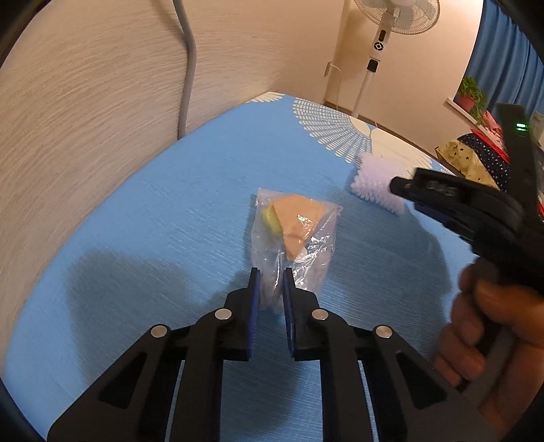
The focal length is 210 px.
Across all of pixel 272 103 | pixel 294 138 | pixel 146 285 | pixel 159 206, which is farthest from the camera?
pixel 272 103

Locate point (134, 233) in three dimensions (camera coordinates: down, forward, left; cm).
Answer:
(0.7, 12.1, 9.5)

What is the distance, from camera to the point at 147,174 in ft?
0.50

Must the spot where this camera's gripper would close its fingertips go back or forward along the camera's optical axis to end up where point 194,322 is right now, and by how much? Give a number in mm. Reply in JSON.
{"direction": "back", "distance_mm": 31}

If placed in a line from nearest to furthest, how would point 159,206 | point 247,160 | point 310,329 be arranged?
point 310,329, point 159,206, point 247,160

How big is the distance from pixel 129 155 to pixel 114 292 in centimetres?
11.2

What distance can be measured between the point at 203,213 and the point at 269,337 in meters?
0.09

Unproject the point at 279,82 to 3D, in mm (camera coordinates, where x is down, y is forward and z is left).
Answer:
(-299, 375, -14)

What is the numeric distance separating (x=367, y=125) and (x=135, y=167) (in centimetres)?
34.9

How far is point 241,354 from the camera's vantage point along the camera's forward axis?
64 mm

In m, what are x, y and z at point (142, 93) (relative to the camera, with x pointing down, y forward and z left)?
(-0.103, 0.119, 0.104)

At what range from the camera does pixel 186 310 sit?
4.04 inches

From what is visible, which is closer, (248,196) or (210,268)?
(210,268)

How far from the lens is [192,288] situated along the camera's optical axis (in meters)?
0.11

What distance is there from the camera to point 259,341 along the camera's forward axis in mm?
101

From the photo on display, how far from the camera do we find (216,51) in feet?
0.54

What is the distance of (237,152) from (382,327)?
0.19 meters

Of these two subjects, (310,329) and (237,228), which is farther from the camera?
(237,228)

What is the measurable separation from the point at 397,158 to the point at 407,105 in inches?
44.33

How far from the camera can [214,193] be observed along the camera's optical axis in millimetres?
157

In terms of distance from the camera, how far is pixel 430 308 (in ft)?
0.42

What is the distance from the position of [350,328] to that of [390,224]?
0.14 meters

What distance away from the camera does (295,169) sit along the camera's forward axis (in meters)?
0.20

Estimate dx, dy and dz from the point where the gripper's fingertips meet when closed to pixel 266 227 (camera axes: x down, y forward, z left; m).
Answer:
(-0.031, 0.012, 0.004)

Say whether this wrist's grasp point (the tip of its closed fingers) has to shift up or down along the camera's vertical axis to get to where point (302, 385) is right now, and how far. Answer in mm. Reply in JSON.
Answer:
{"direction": "down", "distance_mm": 54}

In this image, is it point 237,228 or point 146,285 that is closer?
point 146,285

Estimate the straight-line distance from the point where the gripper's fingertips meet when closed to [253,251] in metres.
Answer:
0.02
